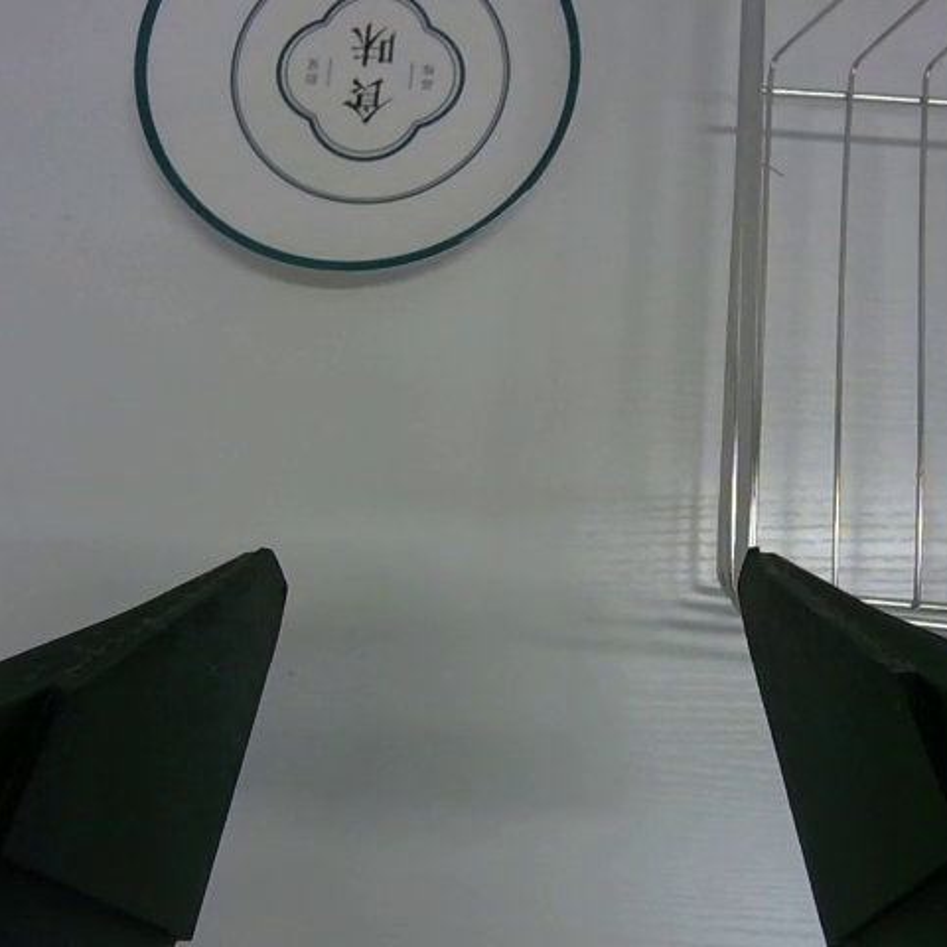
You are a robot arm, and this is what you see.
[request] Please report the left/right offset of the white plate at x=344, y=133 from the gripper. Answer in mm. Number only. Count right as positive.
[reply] -74
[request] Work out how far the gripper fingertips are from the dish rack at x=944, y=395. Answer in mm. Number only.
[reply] 234
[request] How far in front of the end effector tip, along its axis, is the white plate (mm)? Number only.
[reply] 235
